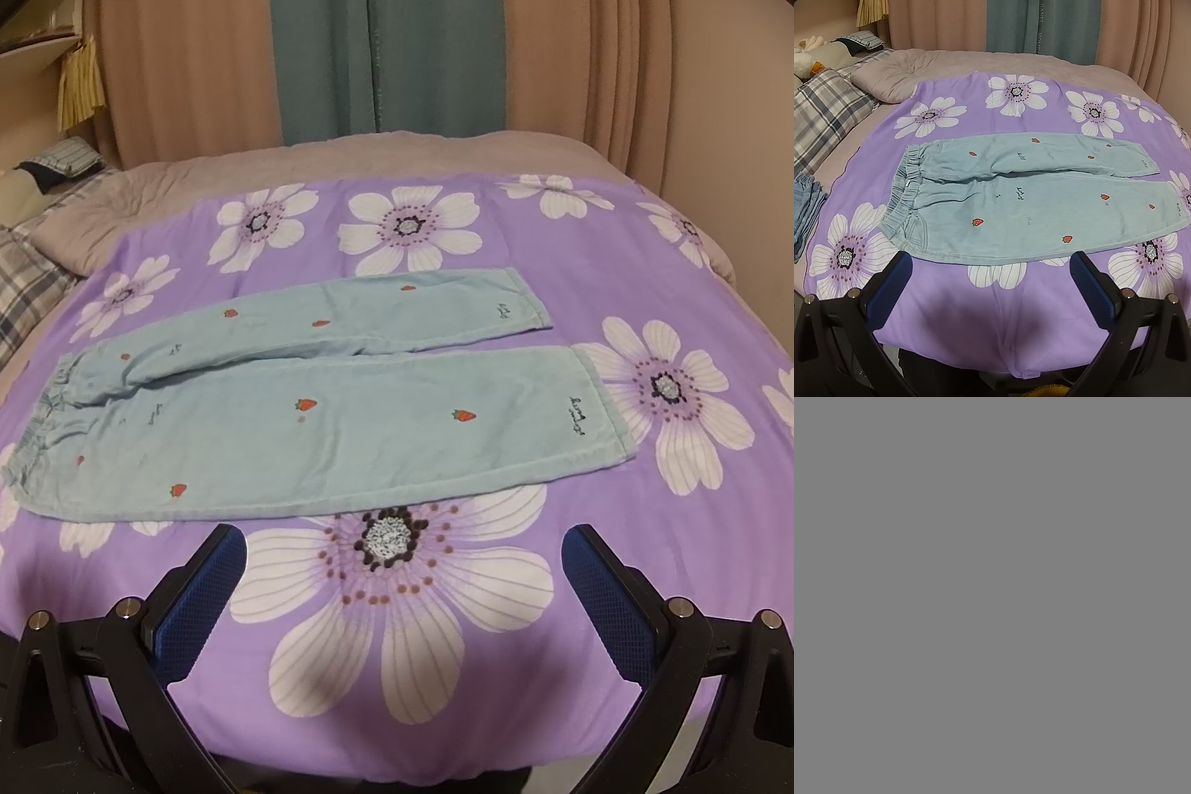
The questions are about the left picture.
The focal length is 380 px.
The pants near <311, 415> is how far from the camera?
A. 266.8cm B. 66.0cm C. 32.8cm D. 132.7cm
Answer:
C
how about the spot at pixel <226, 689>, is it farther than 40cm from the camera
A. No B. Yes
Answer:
A
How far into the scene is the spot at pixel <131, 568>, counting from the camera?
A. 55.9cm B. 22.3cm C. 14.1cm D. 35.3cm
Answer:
B
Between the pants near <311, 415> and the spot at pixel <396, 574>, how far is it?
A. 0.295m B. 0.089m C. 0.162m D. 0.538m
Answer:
C
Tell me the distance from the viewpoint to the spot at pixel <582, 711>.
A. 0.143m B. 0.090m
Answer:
A
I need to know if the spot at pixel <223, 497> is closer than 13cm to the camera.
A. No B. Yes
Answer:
A
